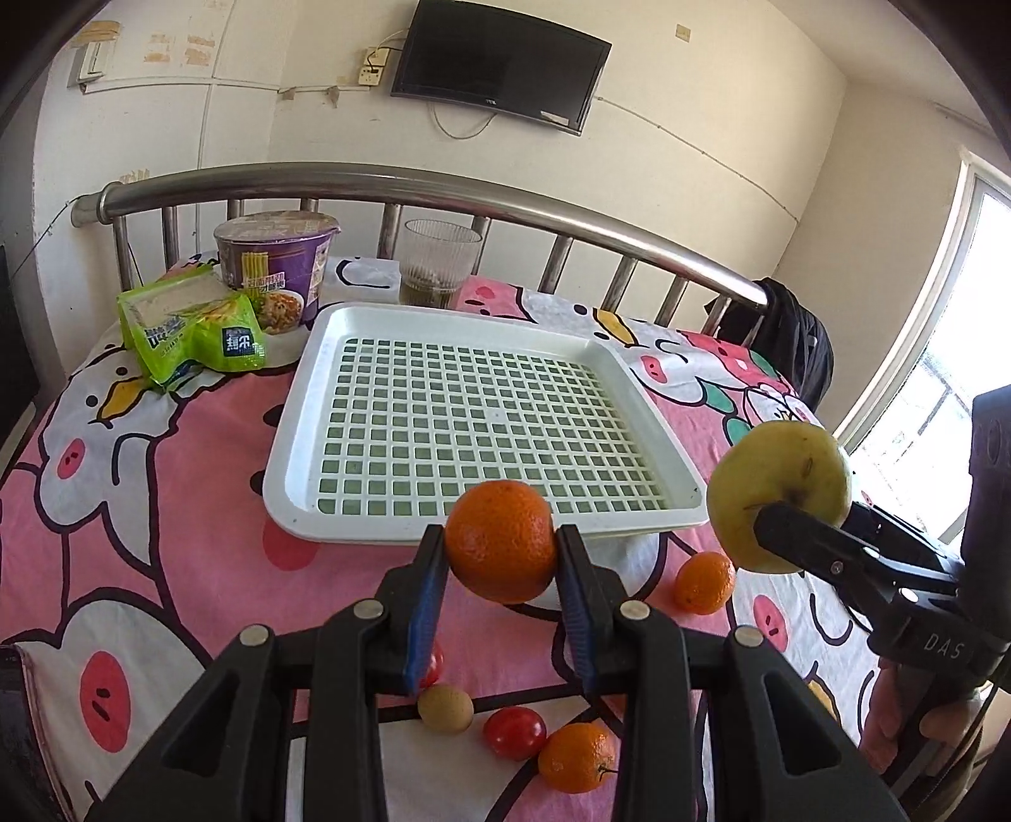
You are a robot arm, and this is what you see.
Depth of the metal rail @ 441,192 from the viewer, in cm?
49.6 cm
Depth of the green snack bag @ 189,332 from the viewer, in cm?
22.9 cm
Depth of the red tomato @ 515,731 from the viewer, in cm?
13.9 cm
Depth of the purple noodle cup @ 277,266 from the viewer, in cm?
28.6 cm
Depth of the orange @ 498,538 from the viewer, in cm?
9.9 cm
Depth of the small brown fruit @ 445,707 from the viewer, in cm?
14.4 cm
